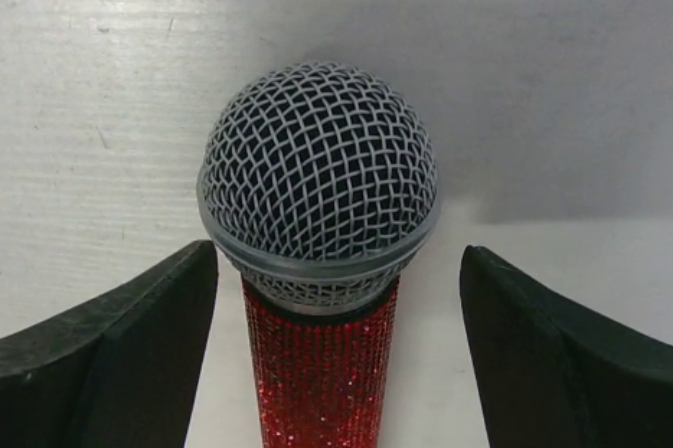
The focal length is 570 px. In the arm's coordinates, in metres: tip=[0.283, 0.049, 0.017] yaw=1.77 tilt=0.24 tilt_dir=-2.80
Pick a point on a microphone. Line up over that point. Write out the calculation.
Microphone: pixel (317, 179)
Spot straight below the gripper: (337, 252)
Offset right in the image ~ -0.002 m
Offset up in the image ~ 0.044 m
Image right, in the arm's axes = (cos(yaw), sin(yaw)) = (cos(1.77), sin(1.77)) = (-0.198, 0.980)
Image up, in the arm's axes = (-sin(yaw), cos(yaw)) = (-0.980, -0.198)
Move = offset right * image right + offset up * image up = -0.002 * (-0.198, 0.980) + 0.044 * (-0.980, -0.198) = (-0.043, -0.011) m
New position = tip + move = (0.283, 0.049) + (-0.043, -0.011) = (0.240, 0.038) m
Distance to move = sqrt((-0.043)**2 + (-0.011)**2) = 0.044 m
Already lined up (within 0.02 m)? 0.044 >= 0.02, so no
